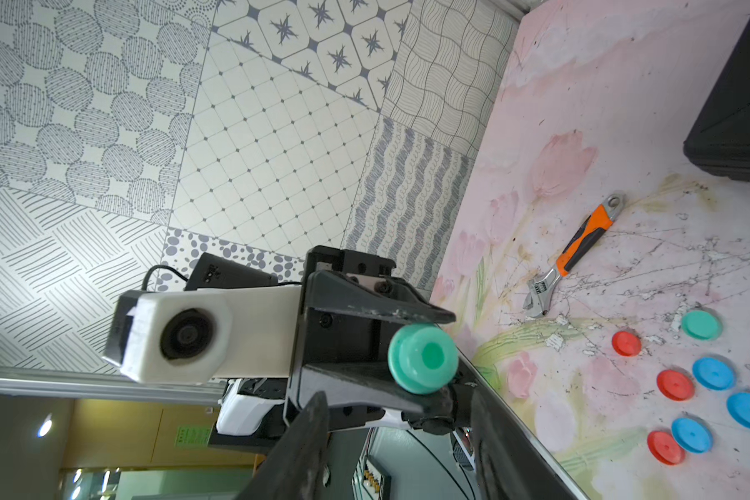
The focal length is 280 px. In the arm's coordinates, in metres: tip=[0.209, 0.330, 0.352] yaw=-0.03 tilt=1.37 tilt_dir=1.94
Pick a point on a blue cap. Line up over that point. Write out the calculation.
Blue cap: at (690, 433)
Spot straight below the gripper: (417, 406)
Offset right in the picture ≈ -0.050 m, after correcting for the viewing angle (in raw pixels, the point is right of the landing spot)
Offset up in the picture ≈ 0.015 m, after correcting for the viewing angle (in raw pixels, the point is below the landing spot)
Picture right, in the arm's axes = (cos(yaw), sin(yaw)) = (cos(-0.03), sin(-0.03)) = (1.000, -0.030)
Picture up, in the arm's axes = (-sin(yaw), cos(yaw)) = (0.030, 1.000)
Move = offset right × picture right + offset up × picture up = -0.050 × (1.000, -0.030) + 0.015 × (0.030, 1.000) = (-0.050, 0.017) m
Target = tip + move = (0.209, 0.330) + (-0.050, 0.017) = (0.159, 0.347) m
Distance to move = √((-0.050)² + 0.017²) = 0.053 m
Lined up to begin with (within 0.02 m)? 0.053 ≥ 0.02, so no
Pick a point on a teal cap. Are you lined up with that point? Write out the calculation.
Teal cap: at (423, 351)
Spot straight below the gripper: (417, 406)
Offset right in the picture ≈ 0.013 m
Offset up in the picture ≈ 0.012 m
Picture right, in the arm's axes = (cos(yaw), sin(yaw)) = (cos(-0.03), sin(-0.03)) = (1.000, -0.030)
Picture up, in the arm's axes = (-sin(yaw), cos(yaw)) = (0.030, 1.000)
Move = offset right × picture right + offset up × picture up = 0.013 × (1.000, -0.030) + 0.012 × (0.030, 1.000) = (0.013, 0.012) m
Target = tip + move = (0.209, 0.330) + (0.013, 0.012) = (0.222, 0.342) m
Distance to move = √(0.013² + 0.012²) = 0.018 m
Lined up (within 0.02 m)? 0.018 < 0.02, so yes
